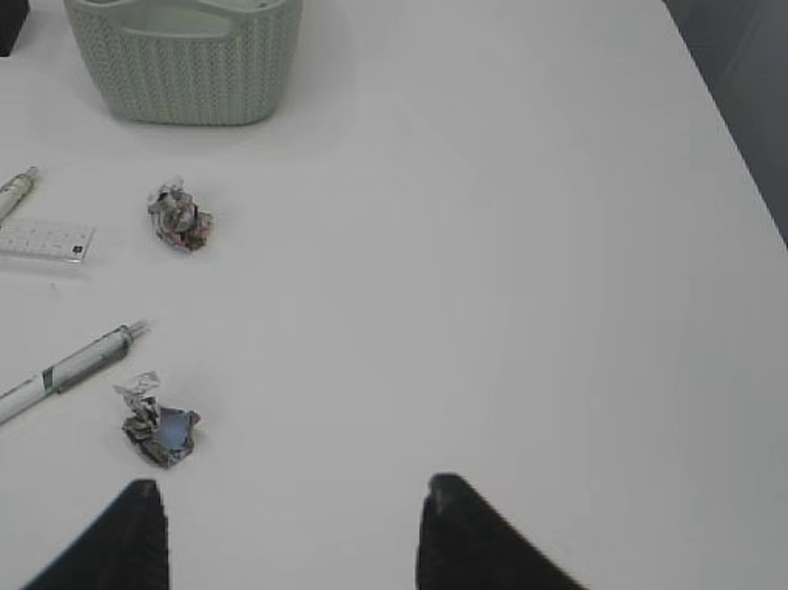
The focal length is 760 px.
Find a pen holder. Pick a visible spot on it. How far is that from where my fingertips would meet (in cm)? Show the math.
Where the fingertips would meet: pixel (290, 498), depth: about 12.1 cm
Pen holder: pixel (187, 62), depth: about 47.6 cm
Ahead = object depth - fingertip depth = 47.6 - 12.1 = 35.5 cm
Right of the fingertips: about -6.8 cm
Down from the fingertips: about -20.0 cm
Total distance = sqrt(ahead^2 + right^2 + down^2) = sqrt(35.5^2 + (-6.8)^2 + (-20.0)^2) = 41.3 cm
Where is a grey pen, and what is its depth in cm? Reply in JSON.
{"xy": [111, 347], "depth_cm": 40.4}
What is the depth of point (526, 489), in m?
0.37
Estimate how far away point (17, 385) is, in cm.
39.8
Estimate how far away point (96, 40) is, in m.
0.47
